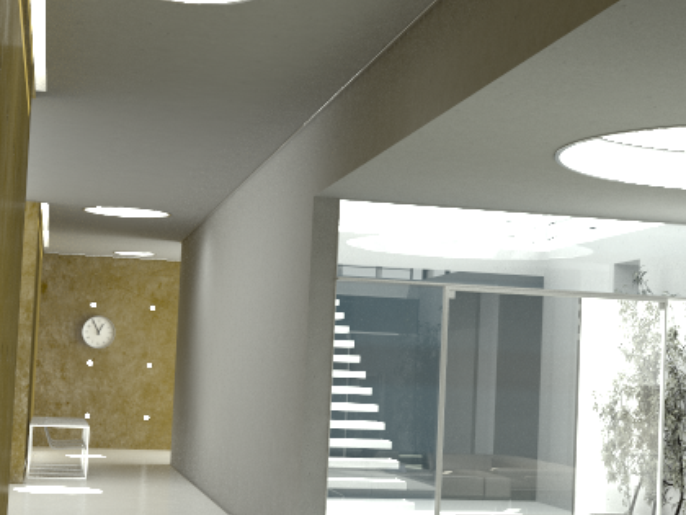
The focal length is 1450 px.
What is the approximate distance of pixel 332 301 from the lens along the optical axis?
1062cm

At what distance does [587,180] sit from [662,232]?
225 centimetres

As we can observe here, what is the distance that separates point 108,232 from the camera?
2094cm

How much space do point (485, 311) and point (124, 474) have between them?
948 cm

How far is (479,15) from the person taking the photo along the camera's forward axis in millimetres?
6571

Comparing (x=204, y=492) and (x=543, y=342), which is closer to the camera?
(x=543, y=342)

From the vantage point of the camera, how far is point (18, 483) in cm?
1702

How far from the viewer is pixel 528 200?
10266 mm

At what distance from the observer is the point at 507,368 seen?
10804mm

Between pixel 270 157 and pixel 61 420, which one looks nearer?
pixel 270 157

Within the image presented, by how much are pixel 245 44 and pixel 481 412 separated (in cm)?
362

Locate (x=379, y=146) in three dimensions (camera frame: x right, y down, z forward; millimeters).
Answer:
(218, -649, 8503)

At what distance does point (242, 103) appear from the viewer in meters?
10.4

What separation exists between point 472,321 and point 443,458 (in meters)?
1.04

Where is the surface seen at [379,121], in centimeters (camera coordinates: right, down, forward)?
(22, -80, 855)

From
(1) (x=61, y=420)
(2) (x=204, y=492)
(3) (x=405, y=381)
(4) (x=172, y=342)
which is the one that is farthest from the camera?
(4) (x=172, y=342)

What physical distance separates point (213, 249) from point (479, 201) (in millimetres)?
7334

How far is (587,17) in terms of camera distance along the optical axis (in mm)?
5172

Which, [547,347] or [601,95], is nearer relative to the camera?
[601,95]

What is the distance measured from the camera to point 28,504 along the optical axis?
47.9 feet

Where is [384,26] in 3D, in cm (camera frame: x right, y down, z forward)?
(23, -125, 792)

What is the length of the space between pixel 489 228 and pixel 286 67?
2491 millimetres

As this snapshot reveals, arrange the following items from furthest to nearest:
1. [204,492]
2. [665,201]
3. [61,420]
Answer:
[61,420]
[204,492]
[665,201]
